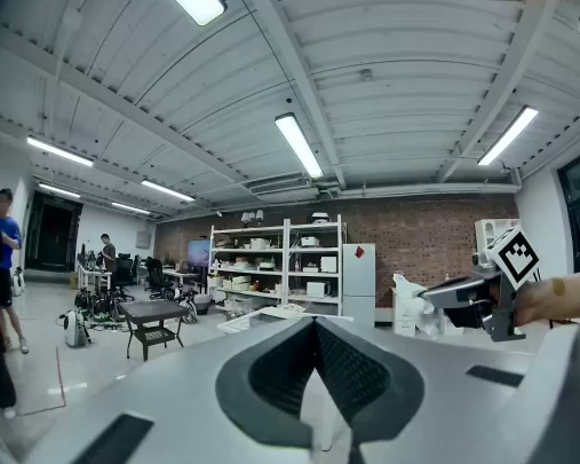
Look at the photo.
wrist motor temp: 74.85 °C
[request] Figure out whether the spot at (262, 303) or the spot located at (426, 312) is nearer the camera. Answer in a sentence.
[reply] The closer one is the spot located at (426, 312).
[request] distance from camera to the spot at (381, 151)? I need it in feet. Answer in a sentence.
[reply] The camera is 7.7 ft from the spot at (381, 151).
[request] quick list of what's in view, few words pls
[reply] shelves, fridge, dark table, office chairs, people, gripper with a square marker
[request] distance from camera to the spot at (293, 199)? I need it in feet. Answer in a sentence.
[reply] It's 12.5 ft away.
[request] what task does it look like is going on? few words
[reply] unclear, maybe handheld gripper demo or setup
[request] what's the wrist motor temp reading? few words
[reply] 74.85 °C
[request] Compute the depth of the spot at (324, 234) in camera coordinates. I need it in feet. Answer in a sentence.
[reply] I'd estimate 11.7 ft.
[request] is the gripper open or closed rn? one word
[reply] Closed
